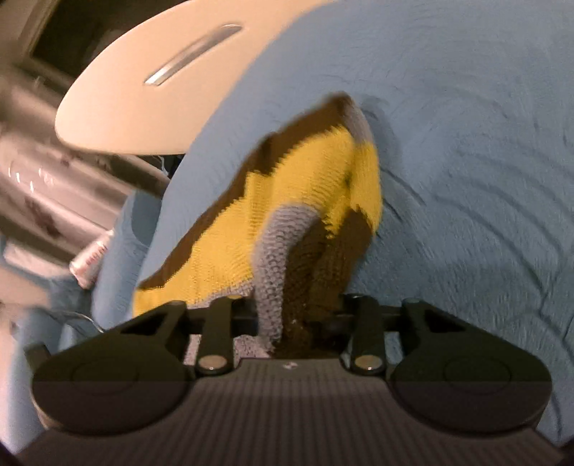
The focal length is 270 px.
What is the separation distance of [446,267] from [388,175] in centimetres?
7.4

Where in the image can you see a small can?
(89, 265)

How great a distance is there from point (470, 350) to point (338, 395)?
0.125 ft

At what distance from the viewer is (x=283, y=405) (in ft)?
0.148

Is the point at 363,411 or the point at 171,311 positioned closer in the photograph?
the point at 363,411

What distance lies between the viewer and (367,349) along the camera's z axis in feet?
0.209

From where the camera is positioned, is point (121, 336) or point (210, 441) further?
point (121, 336)

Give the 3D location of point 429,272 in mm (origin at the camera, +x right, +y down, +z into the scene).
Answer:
(69, 21, 119)

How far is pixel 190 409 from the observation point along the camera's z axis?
0.137ft

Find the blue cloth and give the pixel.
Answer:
[466, 161]

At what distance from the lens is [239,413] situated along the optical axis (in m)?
0.042

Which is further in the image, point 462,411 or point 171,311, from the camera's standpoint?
point 171,311

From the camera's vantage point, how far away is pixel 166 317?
0.261 feet

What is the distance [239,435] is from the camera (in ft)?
0.121

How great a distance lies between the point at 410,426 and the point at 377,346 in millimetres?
29

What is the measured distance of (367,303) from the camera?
9.4 cm

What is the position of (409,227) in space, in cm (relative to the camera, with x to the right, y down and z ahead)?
(6.5, -0.2, 13.7)

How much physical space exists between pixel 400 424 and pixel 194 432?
38 millimetres

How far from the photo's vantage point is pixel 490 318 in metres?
0.087
